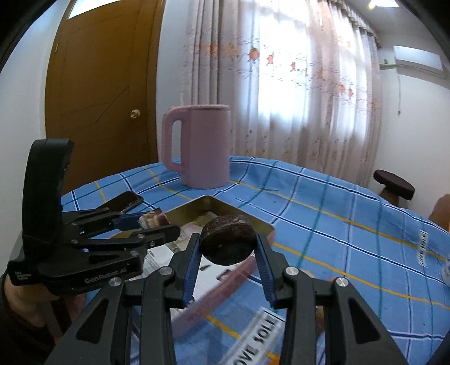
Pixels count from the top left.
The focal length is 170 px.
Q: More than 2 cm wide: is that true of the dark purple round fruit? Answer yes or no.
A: Yes
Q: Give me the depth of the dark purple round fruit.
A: The dark purple round fruit is at a depth of 10.1 cm.
